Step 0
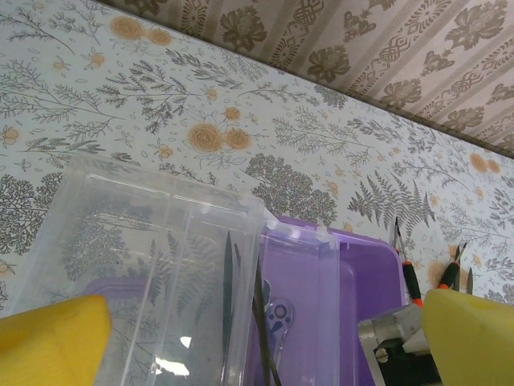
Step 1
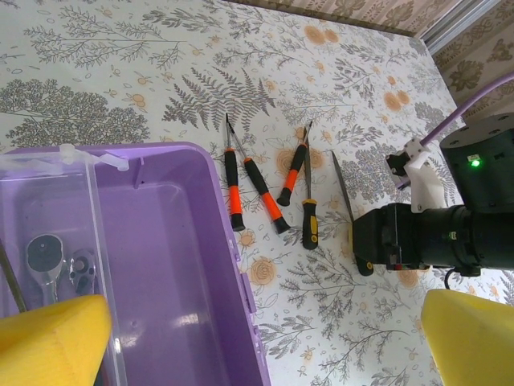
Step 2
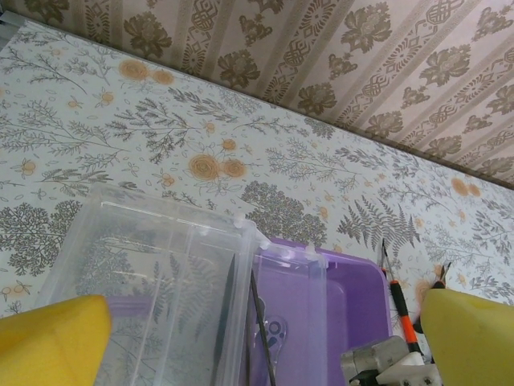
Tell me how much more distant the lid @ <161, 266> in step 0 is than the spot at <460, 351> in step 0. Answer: 22.8cm
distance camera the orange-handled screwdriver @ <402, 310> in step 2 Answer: 41.4cm
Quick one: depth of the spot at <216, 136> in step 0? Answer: 38.6cm
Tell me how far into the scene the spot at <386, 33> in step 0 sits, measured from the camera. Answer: 43.1cm
